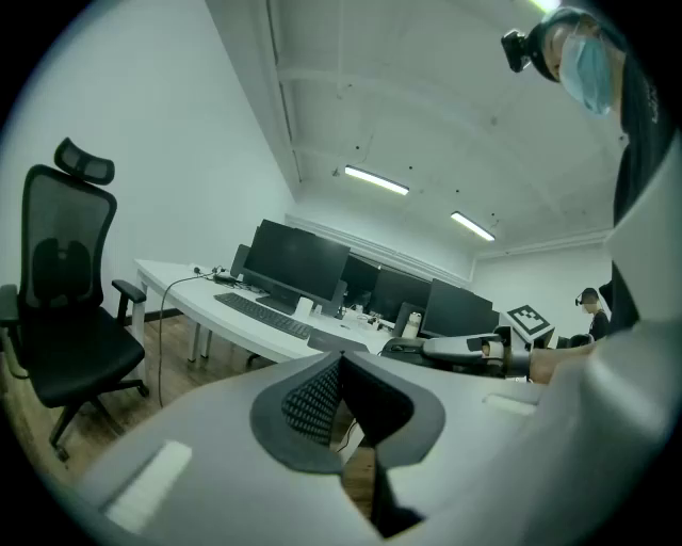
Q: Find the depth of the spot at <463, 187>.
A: 2.52 meters
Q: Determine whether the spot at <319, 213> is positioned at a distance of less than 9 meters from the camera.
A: yes
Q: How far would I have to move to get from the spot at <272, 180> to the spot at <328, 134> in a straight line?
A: 1.40 meters
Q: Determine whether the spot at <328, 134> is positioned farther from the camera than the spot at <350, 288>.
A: yes
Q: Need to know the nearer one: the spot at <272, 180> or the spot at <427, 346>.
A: the spot at <427, 346>
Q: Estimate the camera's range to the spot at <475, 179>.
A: 2.23 meters
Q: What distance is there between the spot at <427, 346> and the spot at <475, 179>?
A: 3.65 meters
